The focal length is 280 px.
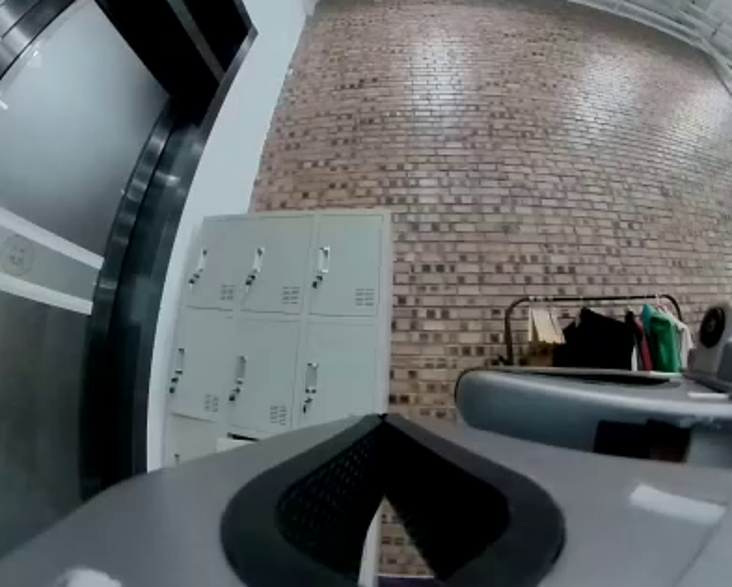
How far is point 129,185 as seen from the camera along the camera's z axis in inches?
40.13

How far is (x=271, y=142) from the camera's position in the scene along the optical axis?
185.2cm

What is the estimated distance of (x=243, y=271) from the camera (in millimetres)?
1142

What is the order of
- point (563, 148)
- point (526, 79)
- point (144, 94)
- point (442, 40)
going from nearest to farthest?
1. point (144, 94)
2. point (563, 148)
3. point (526, 79)
4. point (442, 40)

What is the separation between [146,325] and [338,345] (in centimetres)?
77.4

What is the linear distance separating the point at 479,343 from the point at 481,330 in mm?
68

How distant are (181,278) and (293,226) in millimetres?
580

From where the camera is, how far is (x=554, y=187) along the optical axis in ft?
4.899

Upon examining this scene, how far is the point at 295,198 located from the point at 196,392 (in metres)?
1.232

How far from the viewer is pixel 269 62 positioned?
173.9 cm

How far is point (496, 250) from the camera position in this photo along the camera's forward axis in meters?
1.452

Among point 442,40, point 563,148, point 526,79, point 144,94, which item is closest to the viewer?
point 144,94

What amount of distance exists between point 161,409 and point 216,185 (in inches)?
45.11

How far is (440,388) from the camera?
52.17 inches

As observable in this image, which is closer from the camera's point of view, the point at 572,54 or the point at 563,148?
the point at 563,148

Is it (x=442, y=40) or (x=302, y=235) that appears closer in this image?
(x=302, y=235)

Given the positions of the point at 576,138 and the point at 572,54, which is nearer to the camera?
the point at 576,138

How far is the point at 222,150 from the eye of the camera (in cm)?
138.6

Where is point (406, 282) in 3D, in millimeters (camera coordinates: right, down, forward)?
(217, -59, 1476)

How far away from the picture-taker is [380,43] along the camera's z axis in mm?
2019

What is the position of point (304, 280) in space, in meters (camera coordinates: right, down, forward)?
(-0.243, -0.051, 1.094)

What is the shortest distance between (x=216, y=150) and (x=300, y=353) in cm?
120.0

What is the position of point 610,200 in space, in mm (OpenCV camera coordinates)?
(1592, -604, 1424)
